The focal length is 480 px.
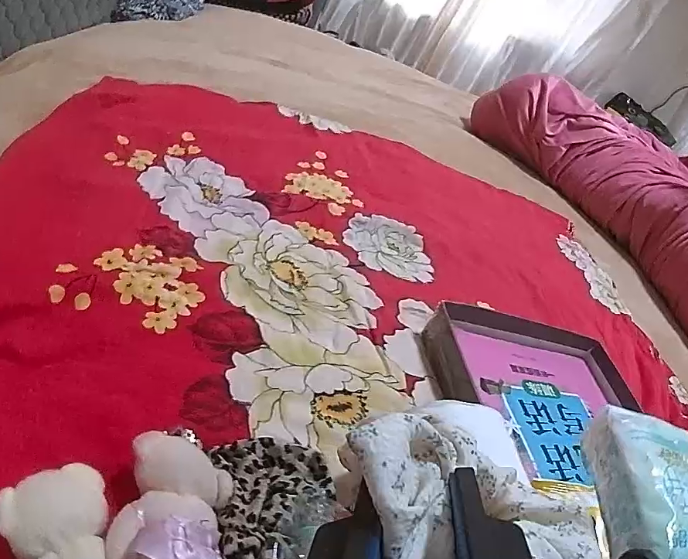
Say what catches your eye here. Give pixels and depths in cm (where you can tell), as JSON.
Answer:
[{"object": "pale floral cloth", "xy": [428, 500], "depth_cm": 8.9}, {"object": "red flowered blanket", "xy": [3, 362]}]

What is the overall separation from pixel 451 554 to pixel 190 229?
393 mm

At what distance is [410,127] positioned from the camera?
98.1cm

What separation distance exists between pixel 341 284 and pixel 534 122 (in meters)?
0.907

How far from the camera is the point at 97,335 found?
28.5 cm

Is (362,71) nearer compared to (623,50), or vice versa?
(362,71)

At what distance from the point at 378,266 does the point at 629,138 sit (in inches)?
39.95

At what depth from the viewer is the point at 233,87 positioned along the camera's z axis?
769mm

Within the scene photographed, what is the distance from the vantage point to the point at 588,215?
1.039m

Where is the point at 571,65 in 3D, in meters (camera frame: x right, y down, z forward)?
(1.455, -1.533, 2.748)

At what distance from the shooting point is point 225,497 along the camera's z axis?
219 millimetres

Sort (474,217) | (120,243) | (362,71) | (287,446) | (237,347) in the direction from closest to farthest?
1. (287,446)
2. (237,347)
3. (120,243)
4. (474,217)
5. (362,71)

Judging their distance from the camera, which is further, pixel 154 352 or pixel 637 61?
pixel 637 61

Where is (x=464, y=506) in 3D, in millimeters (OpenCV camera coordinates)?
(24, 47, 87)

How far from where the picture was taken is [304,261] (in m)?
0.450

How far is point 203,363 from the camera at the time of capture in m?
0.302

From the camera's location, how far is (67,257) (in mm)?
323

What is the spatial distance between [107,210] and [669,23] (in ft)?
12.120
